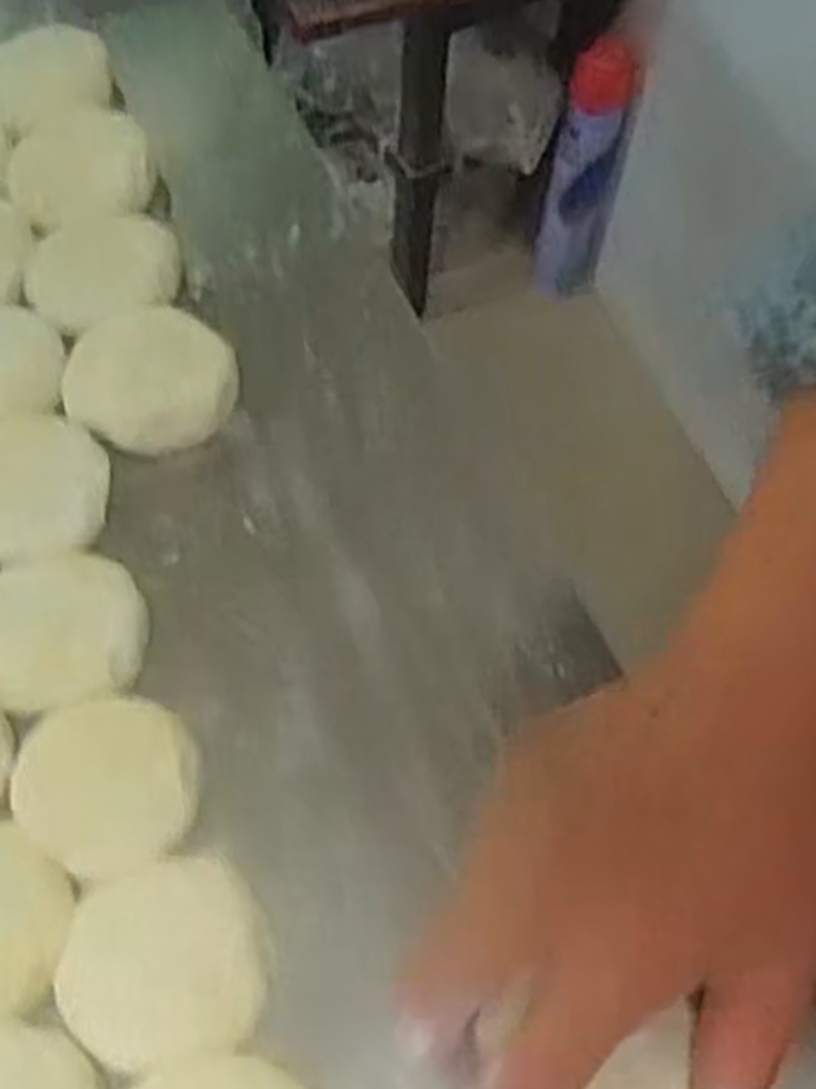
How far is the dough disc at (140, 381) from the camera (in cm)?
47.2
